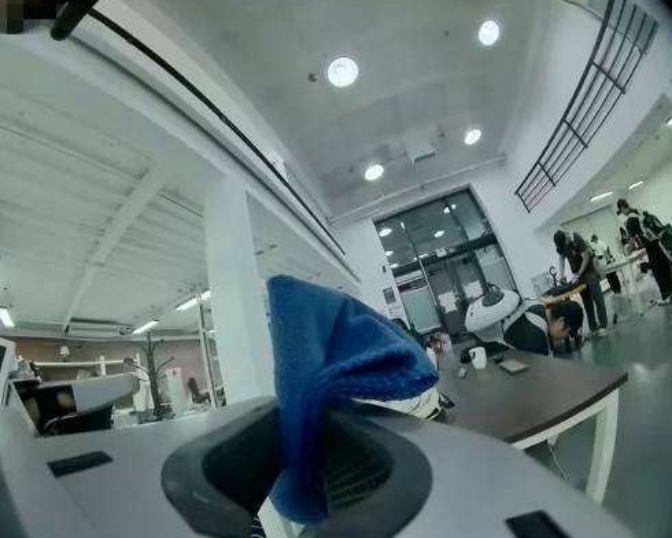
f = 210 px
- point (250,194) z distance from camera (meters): 1.6
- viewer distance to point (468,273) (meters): 6.0
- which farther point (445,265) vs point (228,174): point (445,265)
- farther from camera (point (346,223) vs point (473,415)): point (346,223)
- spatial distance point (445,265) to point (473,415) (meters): 6.5
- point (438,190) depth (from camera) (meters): 6.5
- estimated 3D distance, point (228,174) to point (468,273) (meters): 6.7
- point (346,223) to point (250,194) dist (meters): 5.7
